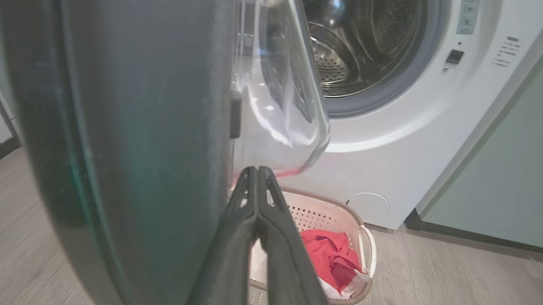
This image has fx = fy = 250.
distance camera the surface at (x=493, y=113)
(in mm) Depth: 485 millimetres.
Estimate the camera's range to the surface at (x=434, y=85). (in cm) The camera is 47.2 centimetres from the surface at (x=434, y=85).
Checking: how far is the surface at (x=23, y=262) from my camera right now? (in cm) Estimated at 54.7 centimetres.
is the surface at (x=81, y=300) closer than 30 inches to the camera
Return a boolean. true
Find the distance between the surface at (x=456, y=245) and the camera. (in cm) The surface at (x=456, y=245) sits about 74.7 centimetres away.
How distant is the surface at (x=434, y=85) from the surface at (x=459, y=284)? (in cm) Just about 52.5 centimetres.
